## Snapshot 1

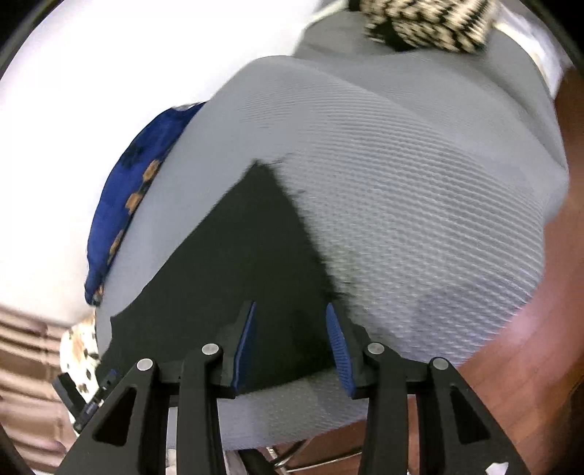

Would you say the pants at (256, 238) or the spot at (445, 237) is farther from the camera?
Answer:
pants at (256, 238)
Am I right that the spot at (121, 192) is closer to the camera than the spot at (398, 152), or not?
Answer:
nope
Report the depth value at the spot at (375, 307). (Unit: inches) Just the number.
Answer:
4.9
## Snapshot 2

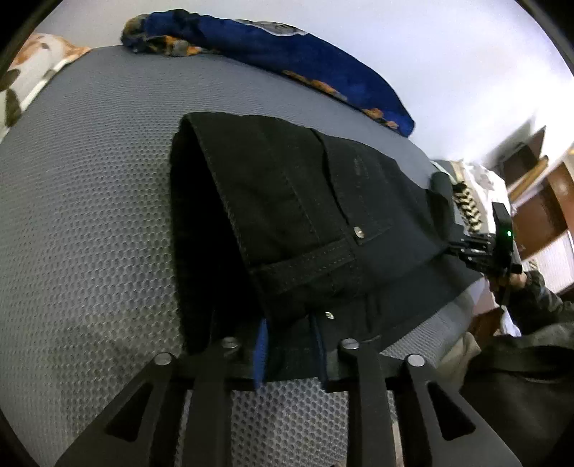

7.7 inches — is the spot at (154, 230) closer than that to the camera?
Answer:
yep
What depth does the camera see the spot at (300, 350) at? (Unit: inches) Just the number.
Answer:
5.2
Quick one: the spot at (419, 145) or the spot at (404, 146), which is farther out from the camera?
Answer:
spot at (419, 145)
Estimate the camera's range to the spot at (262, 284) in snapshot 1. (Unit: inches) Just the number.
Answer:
6.9
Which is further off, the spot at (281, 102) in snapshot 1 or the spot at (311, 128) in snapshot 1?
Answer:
spot at (281, 102) in snapshot 1
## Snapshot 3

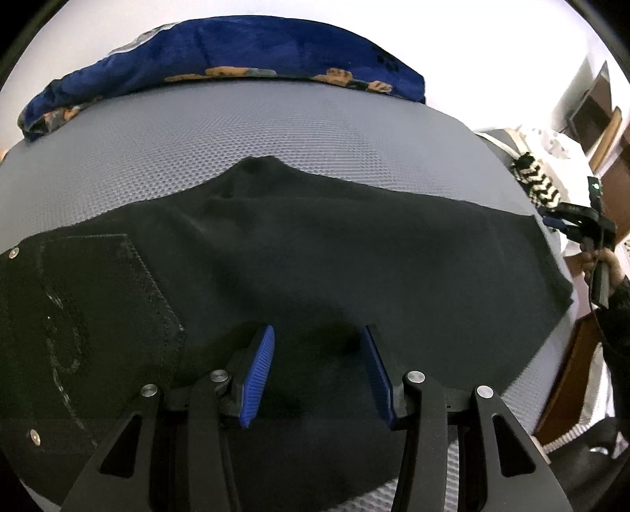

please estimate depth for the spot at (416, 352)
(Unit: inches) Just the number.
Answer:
5.4
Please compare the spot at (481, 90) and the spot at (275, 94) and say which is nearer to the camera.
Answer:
spot at (275, 94)
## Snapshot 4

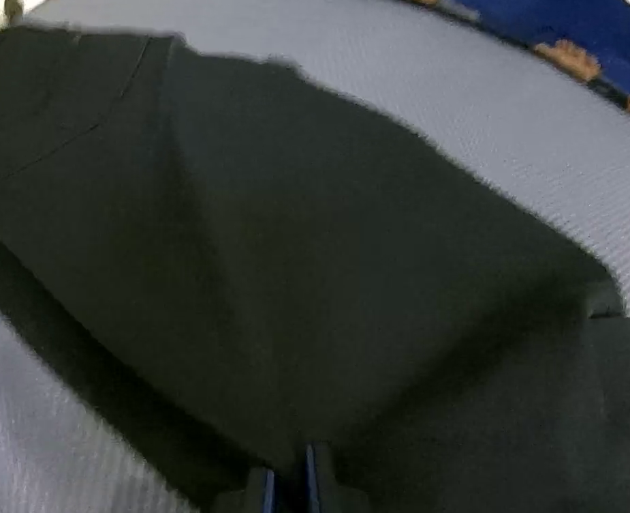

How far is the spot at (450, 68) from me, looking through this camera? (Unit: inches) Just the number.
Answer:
12.7
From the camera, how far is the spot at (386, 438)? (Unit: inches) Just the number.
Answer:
5.7
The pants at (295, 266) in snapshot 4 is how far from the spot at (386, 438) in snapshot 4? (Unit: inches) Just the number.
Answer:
3.1
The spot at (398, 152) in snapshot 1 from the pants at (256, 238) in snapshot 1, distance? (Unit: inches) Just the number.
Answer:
5.4
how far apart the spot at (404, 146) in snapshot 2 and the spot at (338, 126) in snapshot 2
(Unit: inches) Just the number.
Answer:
13.7
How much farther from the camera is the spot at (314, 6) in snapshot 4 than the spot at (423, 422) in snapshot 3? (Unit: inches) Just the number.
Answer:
12.9
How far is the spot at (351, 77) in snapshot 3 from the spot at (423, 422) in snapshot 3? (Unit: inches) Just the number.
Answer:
18.6
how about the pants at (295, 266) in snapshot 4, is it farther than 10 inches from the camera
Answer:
nope
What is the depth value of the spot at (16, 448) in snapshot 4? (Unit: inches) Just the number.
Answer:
5.2
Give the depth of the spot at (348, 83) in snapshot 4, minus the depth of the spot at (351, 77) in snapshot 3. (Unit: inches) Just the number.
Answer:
-1.8
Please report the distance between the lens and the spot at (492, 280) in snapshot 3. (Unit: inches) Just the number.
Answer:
7.3
